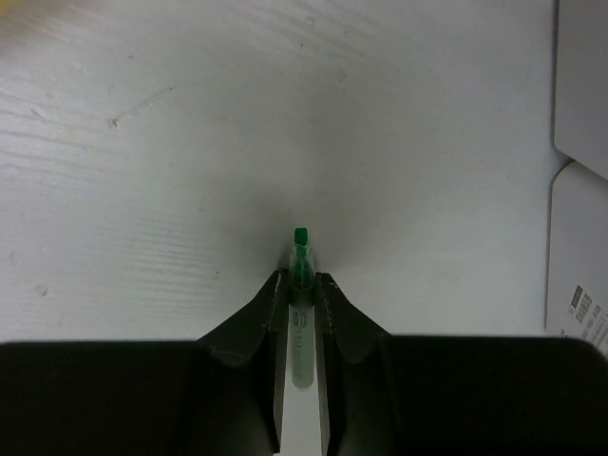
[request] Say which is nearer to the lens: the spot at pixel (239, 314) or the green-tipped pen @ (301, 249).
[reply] the spot at pixel (239, 314)
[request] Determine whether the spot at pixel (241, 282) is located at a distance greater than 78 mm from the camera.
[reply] yes
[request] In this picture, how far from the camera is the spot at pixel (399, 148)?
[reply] ~127 mm
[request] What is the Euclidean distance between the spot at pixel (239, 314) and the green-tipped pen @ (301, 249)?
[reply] ~45 mm
